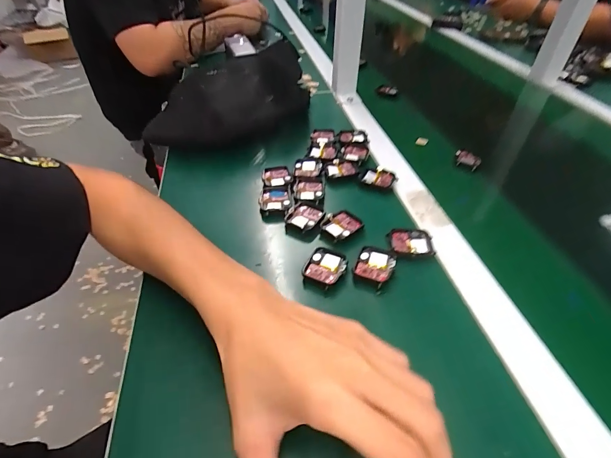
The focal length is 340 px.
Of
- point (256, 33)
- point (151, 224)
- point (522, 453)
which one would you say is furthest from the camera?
point (256, 33)

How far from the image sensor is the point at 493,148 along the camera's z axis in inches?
33.29

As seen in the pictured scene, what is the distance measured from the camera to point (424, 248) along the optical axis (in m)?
0.35

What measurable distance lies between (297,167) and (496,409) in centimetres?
33.8

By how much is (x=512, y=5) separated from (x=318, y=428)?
1.38 m

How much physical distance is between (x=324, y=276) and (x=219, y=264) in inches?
4.09

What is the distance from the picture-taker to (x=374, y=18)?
1.66 metres

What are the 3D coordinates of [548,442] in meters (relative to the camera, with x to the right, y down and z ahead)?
(0.167, 0.147, 0.231)

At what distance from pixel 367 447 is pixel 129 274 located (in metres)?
1.32

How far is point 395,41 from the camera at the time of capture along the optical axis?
6.406 ft

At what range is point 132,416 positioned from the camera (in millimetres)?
250

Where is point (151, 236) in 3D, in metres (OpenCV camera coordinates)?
(-0.141, 0.007, 0.307)

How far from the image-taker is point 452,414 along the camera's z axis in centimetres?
24.7

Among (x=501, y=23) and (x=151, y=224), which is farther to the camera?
(x=501, y=23)

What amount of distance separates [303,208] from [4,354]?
1.20 metres

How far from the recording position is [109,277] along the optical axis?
127.6cm

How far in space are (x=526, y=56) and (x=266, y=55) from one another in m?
0.81

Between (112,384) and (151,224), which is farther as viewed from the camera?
(112,384)

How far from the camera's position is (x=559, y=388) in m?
0.26

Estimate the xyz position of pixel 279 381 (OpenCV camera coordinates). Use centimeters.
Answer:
(-1.5, 8.8, 19.4)

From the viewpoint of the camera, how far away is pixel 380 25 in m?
1.76

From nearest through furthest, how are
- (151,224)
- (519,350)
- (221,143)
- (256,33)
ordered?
(519,350) < (151,224) < (221,143) < (256,33)

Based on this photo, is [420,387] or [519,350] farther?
[519,350]
